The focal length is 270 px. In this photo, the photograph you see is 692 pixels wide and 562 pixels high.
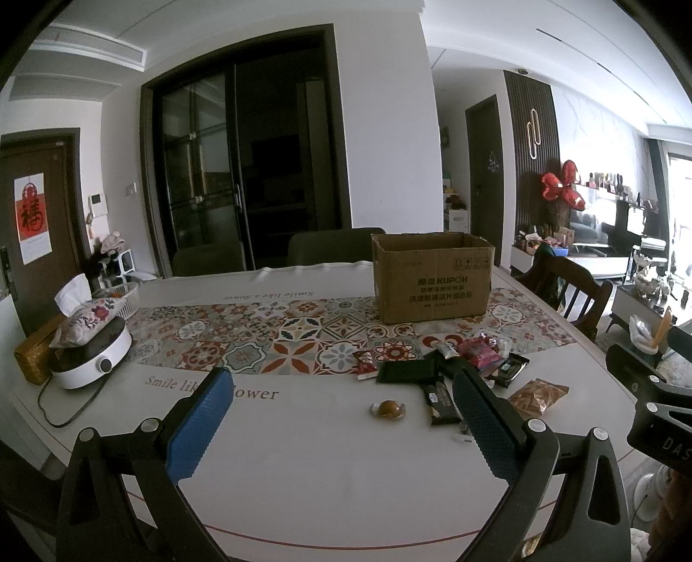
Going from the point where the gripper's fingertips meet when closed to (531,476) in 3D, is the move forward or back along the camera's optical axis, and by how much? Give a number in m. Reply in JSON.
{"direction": "back", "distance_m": 0.089}

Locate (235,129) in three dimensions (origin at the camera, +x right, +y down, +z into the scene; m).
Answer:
(-0.737, -1.135, 1.474)

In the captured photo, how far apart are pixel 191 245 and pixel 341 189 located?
124.5 cm

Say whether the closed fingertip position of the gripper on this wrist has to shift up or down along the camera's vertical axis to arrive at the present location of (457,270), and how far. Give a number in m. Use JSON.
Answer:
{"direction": "up", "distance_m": 0.079}

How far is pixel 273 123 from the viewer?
1528mm

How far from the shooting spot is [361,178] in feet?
4.956

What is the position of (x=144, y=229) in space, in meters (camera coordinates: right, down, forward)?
(-1.582, -0.511, 1.642)

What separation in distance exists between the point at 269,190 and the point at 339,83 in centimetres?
87.9

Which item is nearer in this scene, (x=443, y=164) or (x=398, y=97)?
(x=398, y=97)

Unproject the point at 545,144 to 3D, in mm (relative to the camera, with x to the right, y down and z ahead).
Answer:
(2135, -1580, 1853)

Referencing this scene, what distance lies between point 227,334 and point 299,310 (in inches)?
6.99

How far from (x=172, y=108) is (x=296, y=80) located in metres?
1.002

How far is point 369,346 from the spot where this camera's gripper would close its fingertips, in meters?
0.340

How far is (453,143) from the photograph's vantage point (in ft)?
11.398

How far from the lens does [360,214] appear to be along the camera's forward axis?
159.9cm

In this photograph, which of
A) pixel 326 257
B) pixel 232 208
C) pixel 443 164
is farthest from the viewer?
pixel 443 164

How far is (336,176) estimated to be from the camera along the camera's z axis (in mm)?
1532

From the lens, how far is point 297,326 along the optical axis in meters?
0.548

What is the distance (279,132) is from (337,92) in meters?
0.507

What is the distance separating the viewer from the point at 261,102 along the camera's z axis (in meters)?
1.448

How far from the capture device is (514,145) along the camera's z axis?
196.2 cm

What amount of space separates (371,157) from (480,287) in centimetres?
126.7

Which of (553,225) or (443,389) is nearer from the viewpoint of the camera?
(443,389)

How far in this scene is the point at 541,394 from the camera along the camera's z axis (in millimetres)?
254

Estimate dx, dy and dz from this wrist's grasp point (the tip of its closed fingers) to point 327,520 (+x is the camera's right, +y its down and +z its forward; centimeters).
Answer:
(-1.4, 18.3, 5.6)

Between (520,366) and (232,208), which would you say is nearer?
(520,366)

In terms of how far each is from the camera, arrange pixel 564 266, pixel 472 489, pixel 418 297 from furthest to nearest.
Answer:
pixel 564 266 > pixel 418 297 > pixel 472 489
